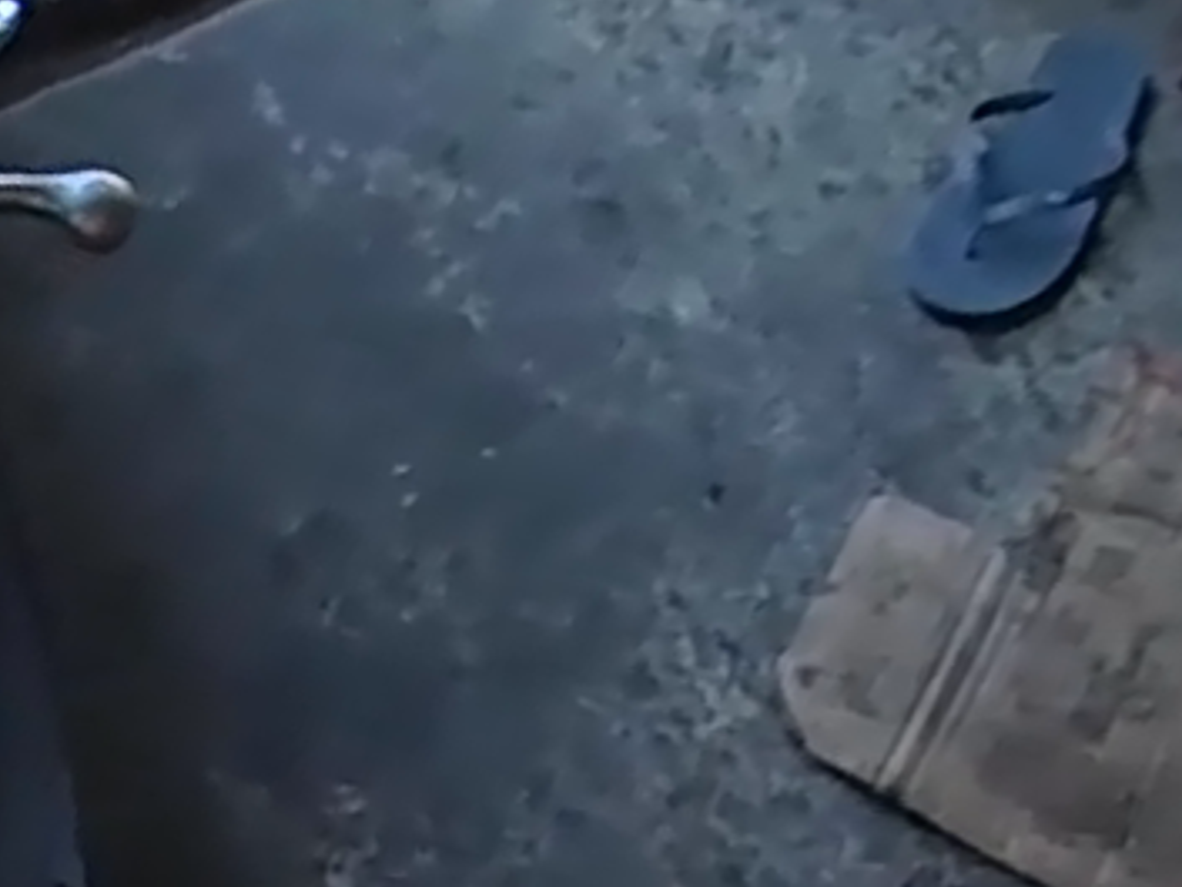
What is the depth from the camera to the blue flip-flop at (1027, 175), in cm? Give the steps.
Edge pixels: (1109, 31), (950, 319)
Real size parallel to the image plane ≈ 25.3 cm
Apparent size = √((1109 - 950)² + (319 - 31)²) = 329 px
Focal length ≈ 1970 px
Distance = focal length × real size / apparent size = 1970 × 25.3 / 329 = 151.5 cm
